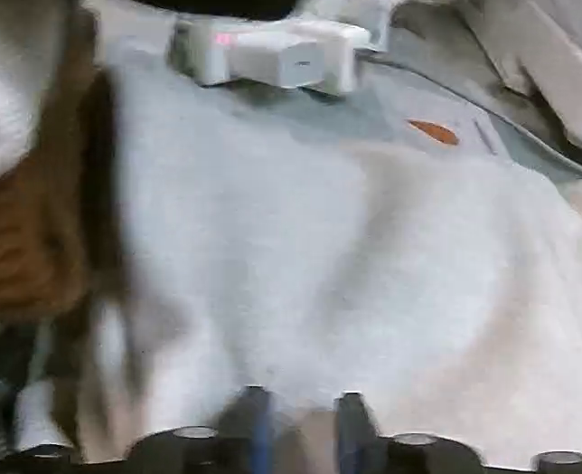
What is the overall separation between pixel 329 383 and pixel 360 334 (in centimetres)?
1.9

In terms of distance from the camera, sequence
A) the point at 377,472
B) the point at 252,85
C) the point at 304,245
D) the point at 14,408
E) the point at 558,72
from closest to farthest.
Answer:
the point at 377,472 → the point at 14,408 → the point at 304,245 → the point at 252,85 → the point at 558,72

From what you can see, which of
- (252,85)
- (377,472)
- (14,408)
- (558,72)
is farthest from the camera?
(558,72)

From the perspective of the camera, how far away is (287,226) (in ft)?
0.619

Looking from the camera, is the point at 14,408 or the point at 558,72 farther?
the point at 558,72

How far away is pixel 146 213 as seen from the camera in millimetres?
161

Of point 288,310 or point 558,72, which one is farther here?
point 558,72

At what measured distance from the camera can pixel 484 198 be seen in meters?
0.227

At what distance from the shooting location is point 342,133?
0.424 meters

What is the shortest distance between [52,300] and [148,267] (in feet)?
0.110

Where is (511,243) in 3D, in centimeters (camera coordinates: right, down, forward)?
(7.2, 0.2, 21.5)

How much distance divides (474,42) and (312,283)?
54.6 centimetres

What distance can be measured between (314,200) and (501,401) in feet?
0.261

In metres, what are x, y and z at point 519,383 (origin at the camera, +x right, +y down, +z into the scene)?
(0.061, 0.039, 0.173)

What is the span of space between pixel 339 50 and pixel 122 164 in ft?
0.950

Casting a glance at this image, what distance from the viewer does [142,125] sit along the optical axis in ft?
0.593

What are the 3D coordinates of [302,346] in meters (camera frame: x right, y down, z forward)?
(0.003, 0.026, 0.163)

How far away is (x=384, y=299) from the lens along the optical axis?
0.183m

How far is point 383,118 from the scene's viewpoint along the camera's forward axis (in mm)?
459

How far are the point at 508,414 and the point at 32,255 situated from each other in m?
0.121

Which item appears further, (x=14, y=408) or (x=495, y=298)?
(x=495, y=298)

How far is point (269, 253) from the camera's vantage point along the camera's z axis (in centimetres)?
17.8

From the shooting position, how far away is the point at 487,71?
23.79 inches
